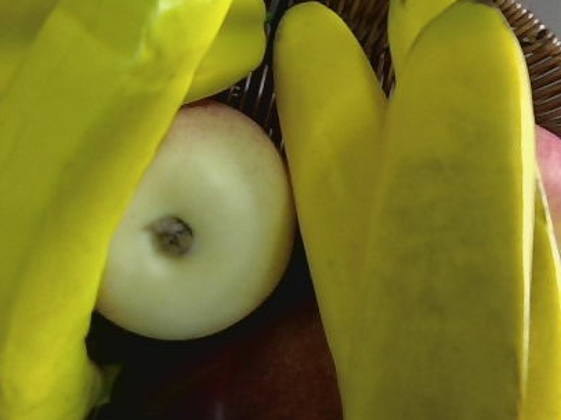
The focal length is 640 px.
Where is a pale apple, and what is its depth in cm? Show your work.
Pixel: (196, 241)
Edge pixels: (157, 337), (261, 128)
Size in the image = √((261 - 157)² + (337 - 128)²) = 233 px
True size ≈ 7.4 cm
Distance = focal length × true size / size in the image = 640 × 7.4 / 233 = 20.3 cm
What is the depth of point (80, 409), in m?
0.193
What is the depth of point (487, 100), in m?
0.131
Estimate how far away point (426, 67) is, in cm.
14.1
